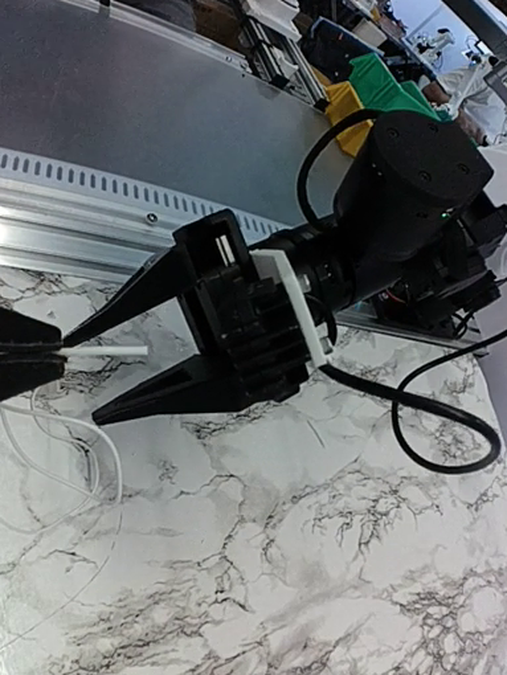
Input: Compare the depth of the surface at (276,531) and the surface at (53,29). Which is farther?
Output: The surface at (53,29).
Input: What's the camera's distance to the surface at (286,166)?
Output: 60.6 cm.
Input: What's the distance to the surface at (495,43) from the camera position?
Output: 75.0 cm.
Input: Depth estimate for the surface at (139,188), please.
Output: 41.3 cm.
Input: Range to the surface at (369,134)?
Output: 18.6 cm.
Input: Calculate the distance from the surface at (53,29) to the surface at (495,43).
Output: 86.5 cm.
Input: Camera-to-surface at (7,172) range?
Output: 32.8 cm.
